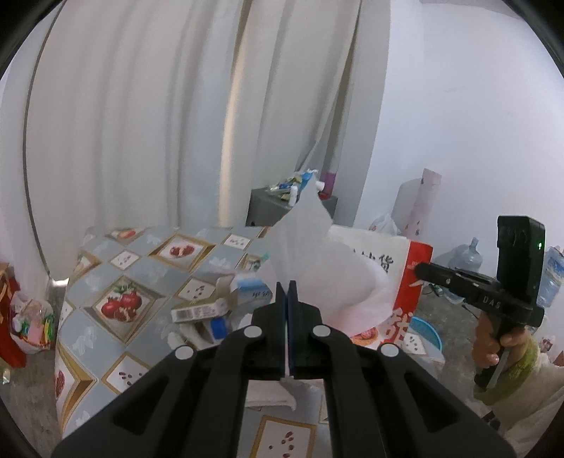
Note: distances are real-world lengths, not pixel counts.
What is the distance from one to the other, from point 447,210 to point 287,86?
1413 mm

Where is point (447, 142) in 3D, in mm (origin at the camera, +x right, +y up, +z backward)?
(1266, 733, -1184)

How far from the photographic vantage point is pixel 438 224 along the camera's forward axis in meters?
1.36

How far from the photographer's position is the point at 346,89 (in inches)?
50.32

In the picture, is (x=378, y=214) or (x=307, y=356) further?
(x=378, y=214)

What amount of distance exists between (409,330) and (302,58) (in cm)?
146.8

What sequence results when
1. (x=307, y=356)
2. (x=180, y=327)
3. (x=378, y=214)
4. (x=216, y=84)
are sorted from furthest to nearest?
(x=378, y=214) → (x=216, y=84) → (x=180, y=327) → (x=307, y=356)

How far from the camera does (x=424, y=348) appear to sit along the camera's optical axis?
0.31 meters

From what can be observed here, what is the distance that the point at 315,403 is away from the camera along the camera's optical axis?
21.9 centimetres

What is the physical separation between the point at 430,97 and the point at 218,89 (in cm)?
161.0

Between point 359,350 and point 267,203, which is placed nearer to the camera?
point 359,350

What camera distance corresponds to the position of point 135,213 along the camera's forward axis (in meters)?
0.96

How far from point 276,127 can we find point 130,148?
829 mm

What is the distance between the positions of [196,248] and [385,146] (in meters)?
1.38

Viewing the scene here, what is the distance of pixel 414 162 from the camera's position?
1.45 m

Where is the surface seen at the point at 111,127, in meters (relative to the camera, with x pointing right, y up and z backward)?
(-0.810, 0.527, -0.695)

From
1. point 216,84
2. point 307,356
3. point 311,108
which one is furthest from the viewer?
point 311,108

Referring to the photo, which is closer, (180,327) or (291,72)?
(180,327)

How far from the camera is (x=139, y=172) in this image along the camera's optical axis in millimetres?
890

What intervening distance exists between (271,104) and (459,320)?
1.77 metres

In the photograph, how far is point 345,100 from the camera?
1311 mm

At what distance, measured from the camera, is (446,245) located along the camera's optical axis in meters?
1.33

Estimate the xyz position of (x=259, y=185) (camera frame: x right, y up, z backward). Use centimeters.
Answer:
(-13.6, 31.9, -128.7)
